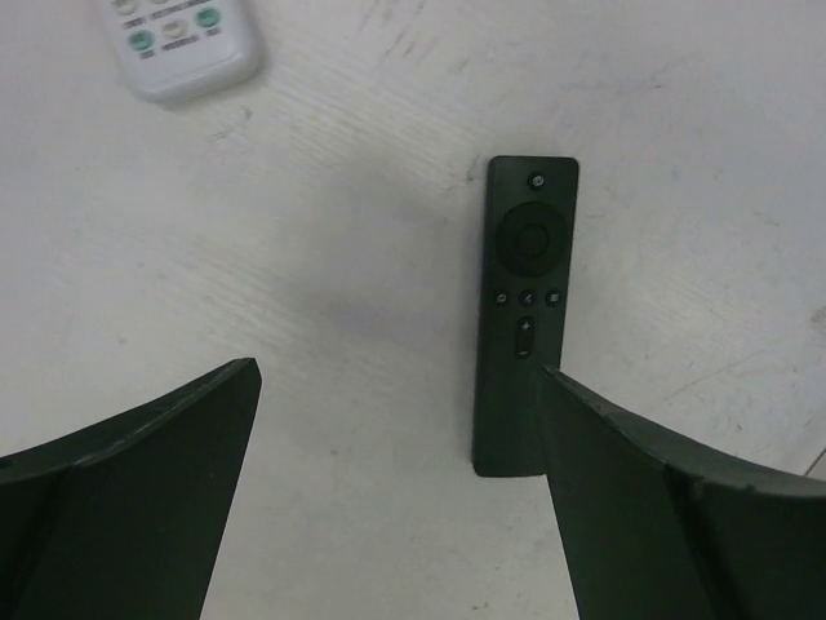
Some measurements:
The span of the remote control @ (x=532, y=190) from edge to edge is 3.8cm.
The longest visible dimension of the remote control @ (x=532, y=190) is 15.0cm.
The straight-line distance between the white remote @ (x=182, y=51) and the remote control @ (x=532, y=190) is 14.4cm.
